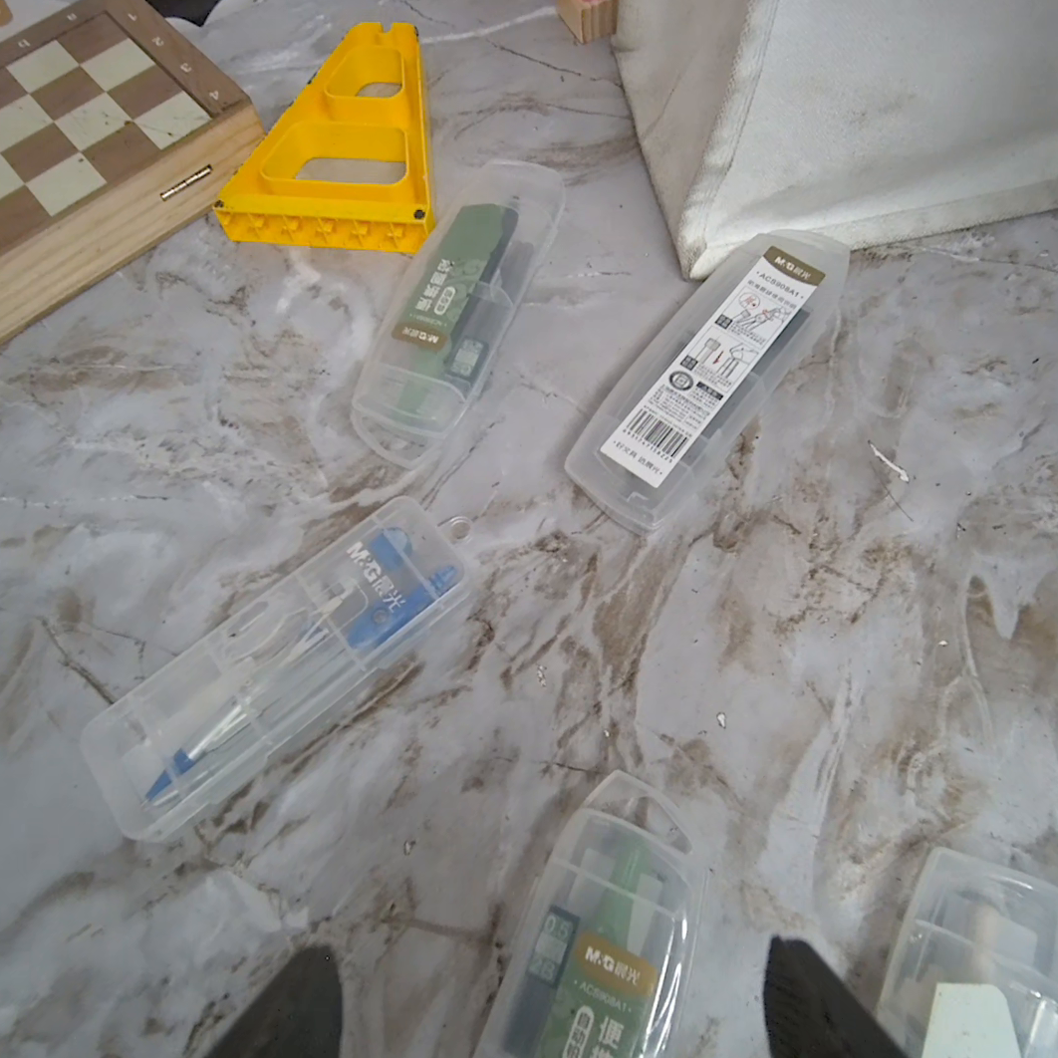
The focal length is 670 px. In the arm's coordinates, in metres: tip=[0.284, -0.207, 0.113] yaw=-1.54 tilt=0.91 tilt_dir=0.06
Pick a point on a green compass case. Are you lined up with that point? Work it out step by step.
Green compass case: pixel (597, 1022)
Where the gripper would land if lowered vertically: (573, 959)
Error right in the image: about 0.006 m
Error up in the image: about -0.013 m
Image right, in the arm's axes = (cos(yaw), sin(yaw)) = (cos(-1.54), sin(-1.54)) = (0.031, -1.000)
Image up, in the arm's axes = (-sin(yaw), cos(yaw)) = (1.000, 0.031)
Move = error right * image right + error up * image up = 0.006 * (0.031, -1.000) + (-0.013) * (1.000, 0.031) = (-0.013, -0.006) m
Goal = tip + move = (0.284, -0.207) + (-0.013, -0.006) = (0.271, -0.213) m
Distance to move = sqrt((-0.013)^2 + (-0.006)^2) = 0.014 m
Lined up (within 0.02 m)? 0.014 < 0.02, so yes
